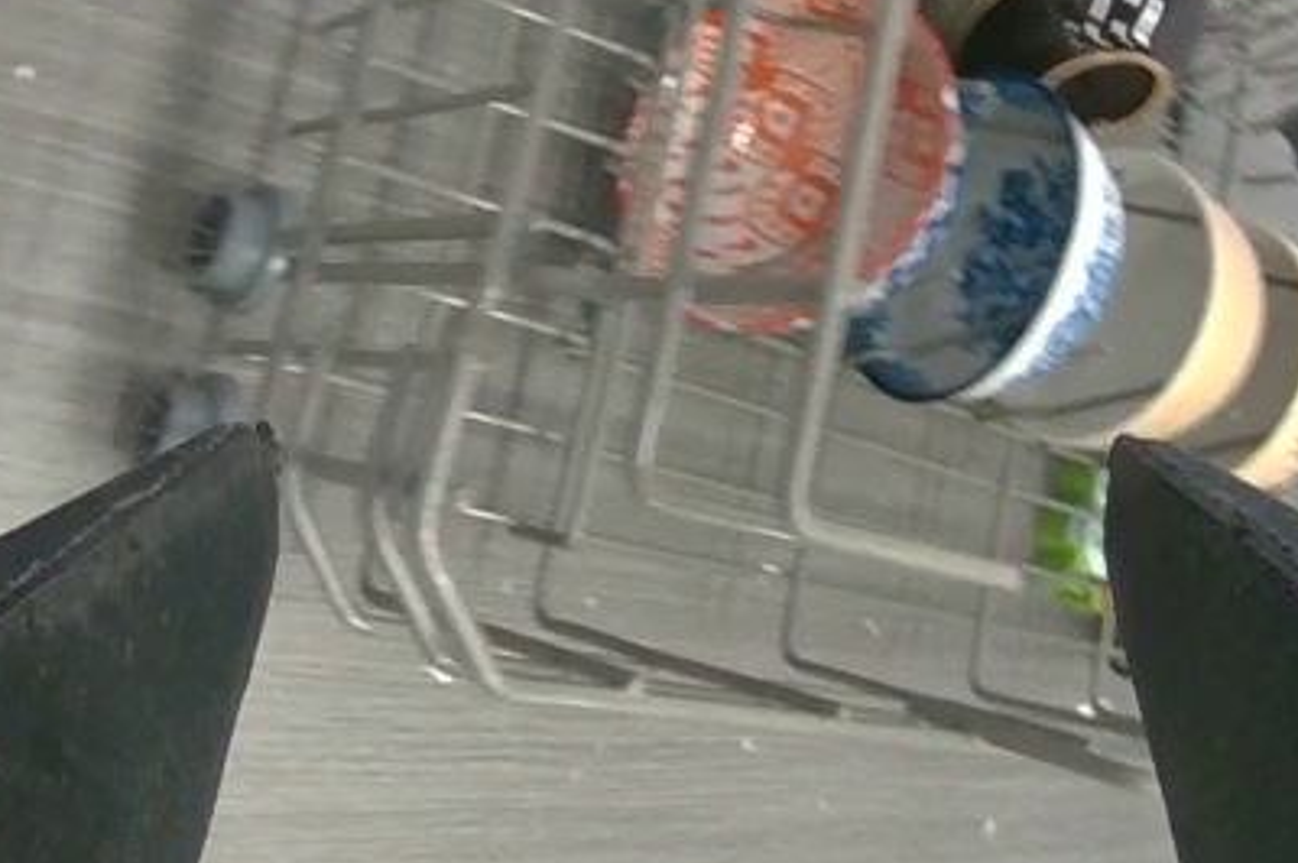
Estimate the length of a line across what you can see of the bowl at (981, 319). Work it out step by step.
Real span ≈ 10.2 cm
Edge pixels: (938, 400), (1070, 114)
Apparent span = √((1070 − 938)² + (400 − 114)²) = 315 px
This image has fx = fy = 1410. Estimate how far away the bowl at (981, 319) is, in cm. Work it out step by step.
Distance = focal length × real span ÷ apparent span = 1410 × 10.2 ÷ 315 = 45.7 cm
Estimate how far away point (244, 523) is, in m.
0.137
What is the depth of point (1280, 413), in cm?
52.8
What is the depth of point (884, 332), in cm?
50.1
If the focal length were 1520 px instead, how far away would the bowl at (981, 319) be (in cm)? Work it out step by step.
Distance = focal length × real span ÷ apparent span = 1520 × 10.2 ÷ 315 = 49.2 cm
